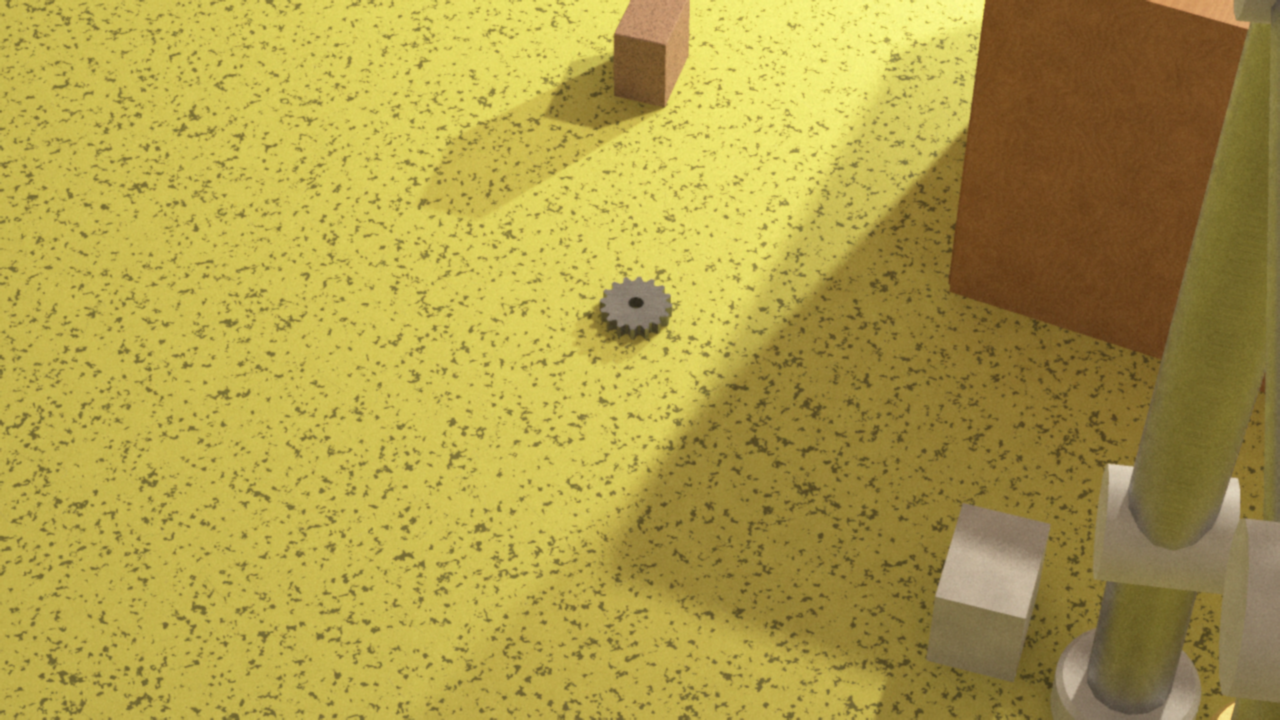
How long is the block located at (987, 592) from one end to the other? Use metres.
0.10m.
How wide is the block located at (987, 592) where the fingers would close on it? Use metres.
0.06m.
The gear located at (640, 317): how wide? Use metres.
0.05m.
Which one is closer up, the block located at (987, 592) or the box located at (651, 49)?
The block.
